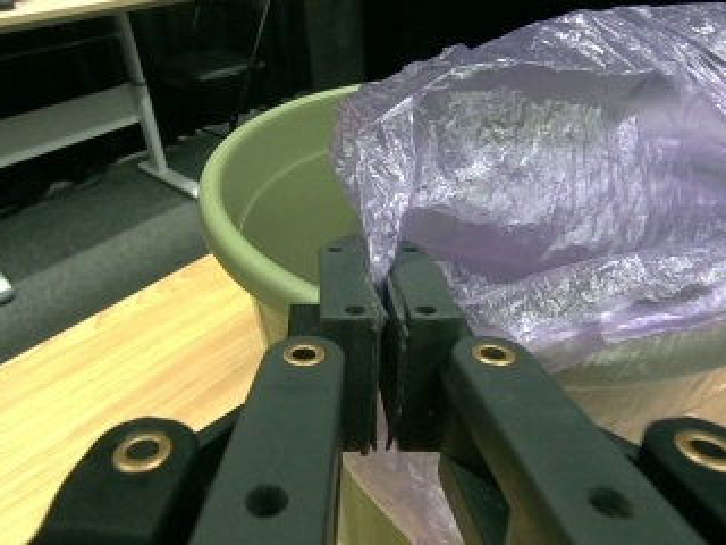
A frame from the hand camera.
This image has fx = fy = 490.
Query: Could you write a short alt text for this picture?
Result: A black gripper pinches a shiny purple plastic bag at the rim of a green container on a wooden table.
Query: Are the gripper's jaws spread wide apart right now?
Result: No, the jaws are nearly closed together.
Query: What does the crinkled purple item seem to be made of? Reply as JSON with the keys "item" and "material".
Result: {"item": "crinkled purple item", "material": "thin plastic film"}
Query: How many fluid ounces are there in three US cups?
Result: Three US cups equal 24 US fluid ounces.
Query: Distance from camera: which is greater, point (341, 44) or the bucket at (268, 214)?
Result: point (341, 44)
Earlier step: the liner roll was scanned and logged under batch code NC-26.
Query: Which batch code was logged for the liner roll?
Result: NC-26
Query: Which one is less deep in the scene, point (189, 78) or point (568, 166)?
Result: point (568, 166)
